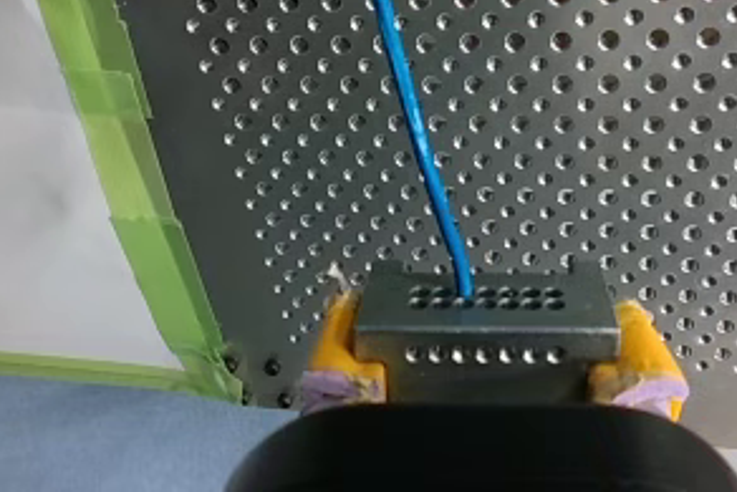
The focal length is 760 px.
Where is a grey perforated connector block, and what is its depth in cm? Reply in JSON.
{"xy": [506, 346], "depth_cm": 11.6}
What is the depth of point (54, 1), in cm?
35.8
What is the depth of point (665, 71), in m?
0.323
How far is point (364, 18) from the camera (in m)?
0.333
